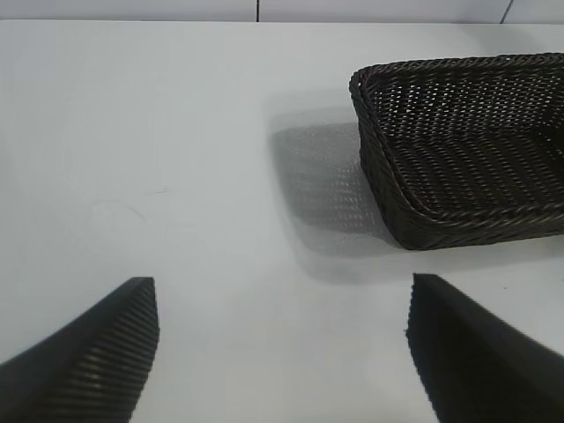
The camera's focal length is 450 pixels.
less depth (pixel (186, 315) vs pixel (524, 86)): pixel (186, 315)
